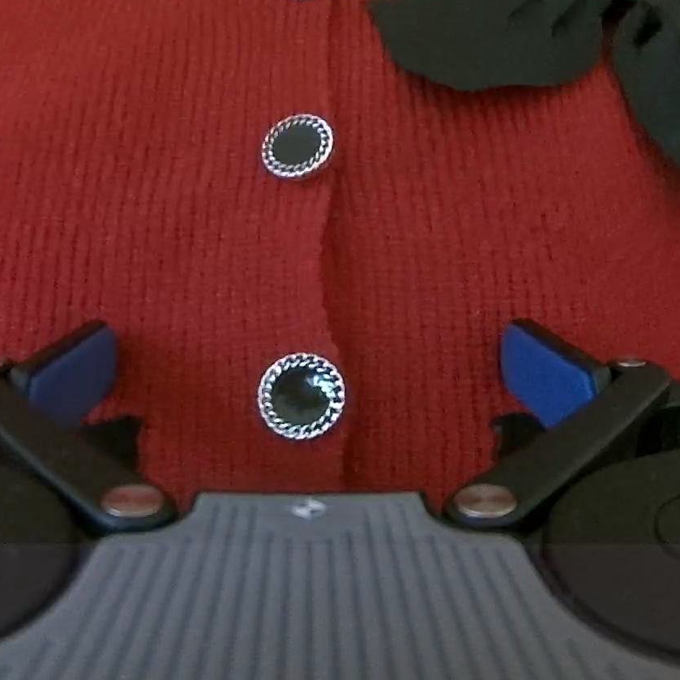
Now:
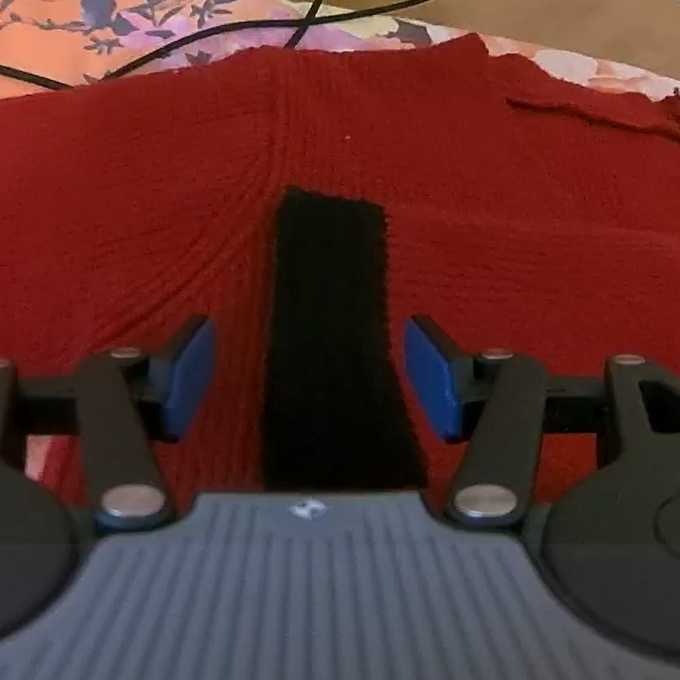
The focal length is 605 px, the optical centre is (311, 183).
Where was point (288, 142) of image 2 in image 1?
out of view
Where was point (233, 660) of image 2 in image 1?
on the gripper
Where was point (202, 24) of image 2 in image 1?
out of view
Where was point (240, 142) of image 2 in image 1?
out of view
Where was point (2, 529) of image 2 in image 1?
on the gripper
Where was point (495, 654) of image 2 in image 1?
on the gripper
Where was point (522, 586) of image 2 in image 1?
on the gripper
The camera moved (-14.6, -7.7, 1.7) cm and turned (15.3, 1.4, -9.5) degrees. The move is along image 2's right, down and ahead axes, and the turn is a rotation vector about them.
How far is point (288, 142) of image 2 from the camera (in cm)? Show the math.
Match in image 1: out of view, so can't triangulate
Depth by eye ≈ 24.2 cm
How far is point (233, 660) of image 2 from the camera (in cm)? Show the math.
Match in image 1: it moves with the camera, so can't triangulate
Depth by eye ≈ 3.8 cm
